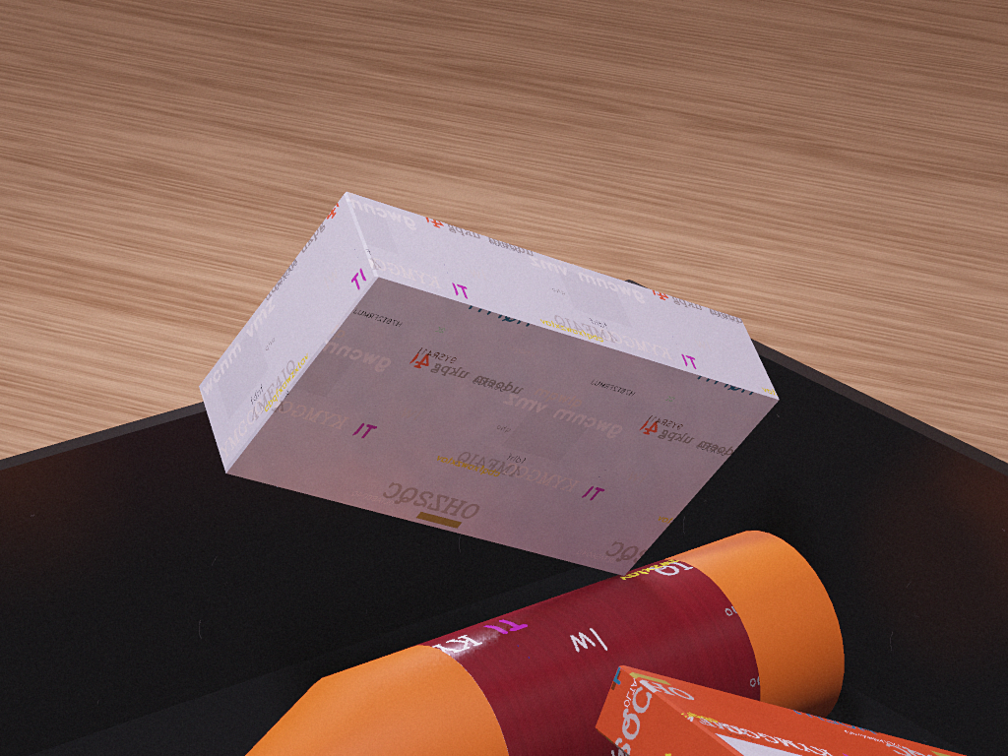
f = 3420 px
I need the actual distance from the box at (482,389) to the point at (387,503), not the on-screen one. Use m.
0.06 m.
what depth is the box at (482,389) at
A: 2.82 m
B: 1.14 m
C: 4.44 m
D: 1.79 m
B: 1.14 m
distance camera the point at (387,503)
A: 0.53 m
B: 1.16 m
B: 1.16 m
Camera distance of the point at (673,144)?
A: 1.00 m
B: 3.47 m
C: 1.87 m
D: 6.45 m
C: 1.87 m
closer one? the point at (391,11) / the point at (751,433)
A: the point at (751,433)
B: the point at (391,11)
A: the point at (751,433)
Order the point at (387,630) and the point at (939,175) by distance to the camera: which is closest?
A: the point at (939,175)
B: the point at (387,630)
B: the point at (387,630)
